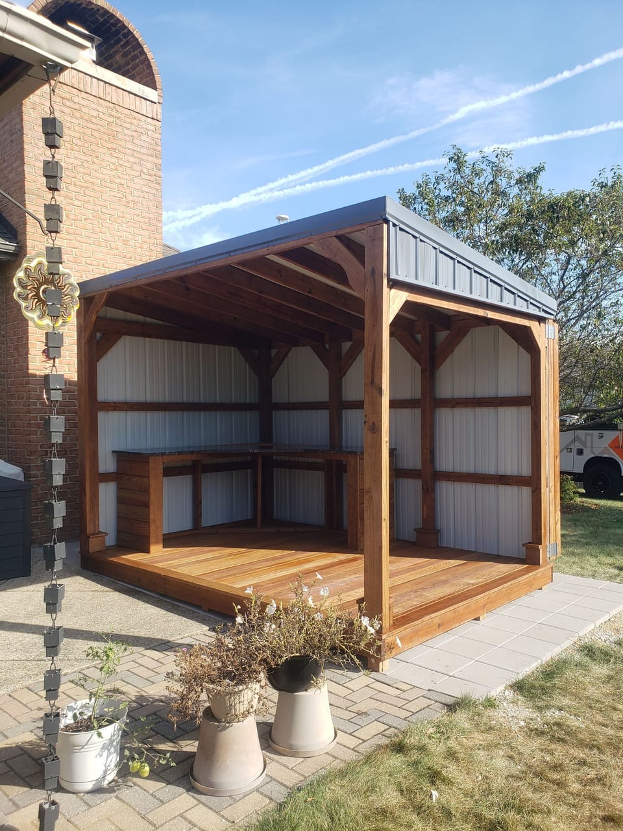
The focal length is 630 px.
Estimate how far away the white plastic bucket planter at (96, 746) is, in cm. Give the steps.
Endpoints: (89, 699), (89, 793)
Physical size ≈ 39.2 cm
Size in pixels = 793 - 699 = 94 px
Distance from the camera = focal length * physical size / size in pixels = 630 * 39.2 / 94 = 262.7 cm
